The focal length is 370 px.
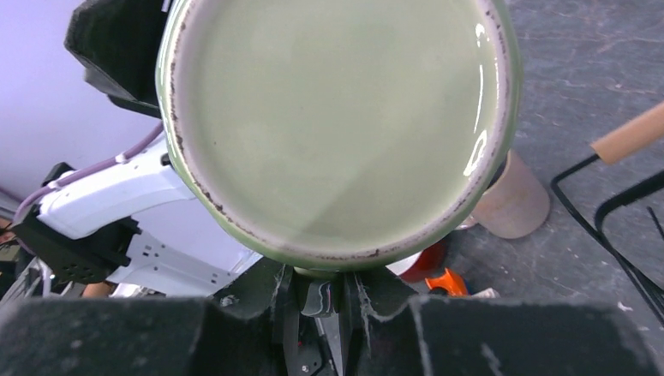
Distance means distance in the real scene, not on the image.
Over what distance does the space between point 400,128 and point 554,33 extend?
0.645m

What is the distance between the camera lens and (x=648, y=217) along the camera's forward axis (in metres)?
0.381

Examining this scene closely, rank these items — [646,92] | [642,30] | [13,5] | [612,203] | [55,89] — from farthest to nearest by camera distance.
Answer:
[55,89] > [13,5] > [642,30] > [646,92] > [612,203]

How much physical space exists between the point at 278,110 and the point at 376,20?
0.027 metres

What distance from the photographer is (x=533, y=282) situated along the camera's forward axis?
42.8 centimetres

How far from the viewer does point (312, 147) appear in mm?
79

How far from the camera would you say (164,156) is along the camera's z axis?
1.109ft

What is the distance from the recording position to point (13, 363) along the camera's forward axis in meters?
0.030

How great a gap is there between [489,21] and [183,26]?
60 millimetres

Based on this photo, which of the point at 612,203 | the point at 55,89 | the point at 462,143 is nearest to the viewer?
the point at 462,143

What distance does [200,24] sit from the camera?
0.072 meters

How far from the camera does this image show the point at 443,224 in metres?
0.081

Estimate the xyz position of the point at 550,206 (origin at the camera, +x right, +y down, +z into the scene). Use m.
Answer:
(0.267, 0.023, 0.456)

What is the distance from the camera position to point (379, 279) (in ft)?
0.289

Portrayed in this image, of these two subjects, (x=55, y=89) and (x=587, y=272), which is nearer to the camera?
(x=587, y=272)

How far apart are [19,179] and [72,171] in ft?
1.338

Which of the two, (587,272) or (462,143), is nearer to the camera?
(462,143)

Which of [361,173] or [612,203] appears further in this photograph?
[612,203]

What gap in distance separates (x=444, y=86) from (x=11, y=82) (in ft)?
2.563

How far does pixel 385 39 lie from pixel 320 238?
0.044m

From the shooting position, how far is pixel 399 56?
0.076 meters

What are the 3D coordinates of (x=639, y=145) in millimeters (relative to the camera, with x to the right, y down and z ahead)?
(196, -27, 239)

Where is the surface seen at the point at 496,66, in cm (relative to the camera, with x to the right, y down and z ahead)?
(3.4, -2.5, 7.6)
